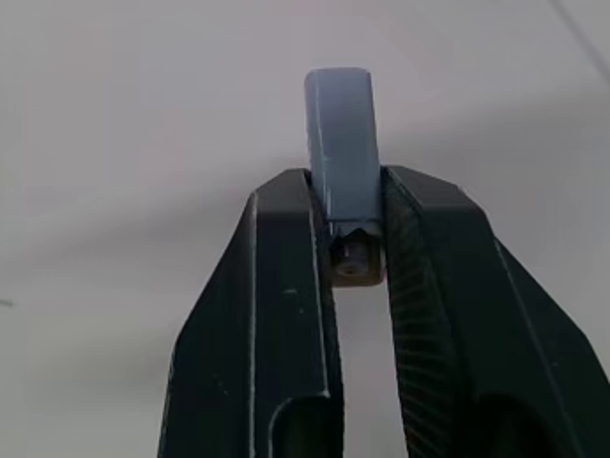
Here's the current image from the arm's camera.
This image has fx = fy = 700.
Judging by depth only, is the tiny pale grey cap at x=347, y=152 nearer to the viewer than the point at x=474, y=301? No
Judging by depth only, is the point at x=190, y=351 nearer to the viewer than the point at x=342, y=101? Yes
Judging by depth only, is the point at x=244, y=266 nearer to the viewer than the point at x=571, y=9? Yes
